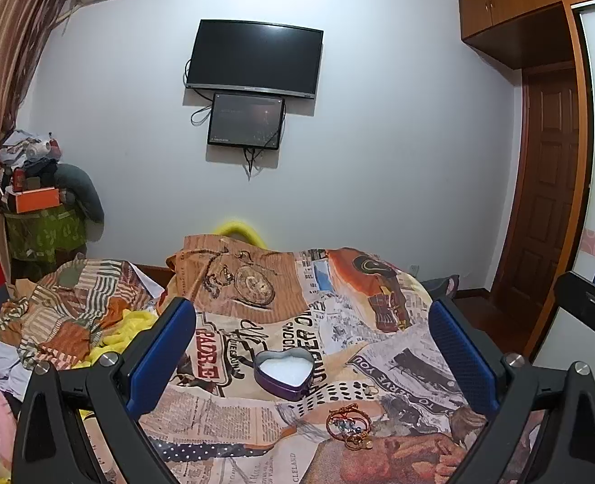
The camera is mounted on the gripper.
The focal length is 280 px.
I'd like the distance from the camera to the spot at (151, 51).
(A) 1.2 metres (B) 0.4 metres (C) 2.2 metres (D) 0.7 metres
A

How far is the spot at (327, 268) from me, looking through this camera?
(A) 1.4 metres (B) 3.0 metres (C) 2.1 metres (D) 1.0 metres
D

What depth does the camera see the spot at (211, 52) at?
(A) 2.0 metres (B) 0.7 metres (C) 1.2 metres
C

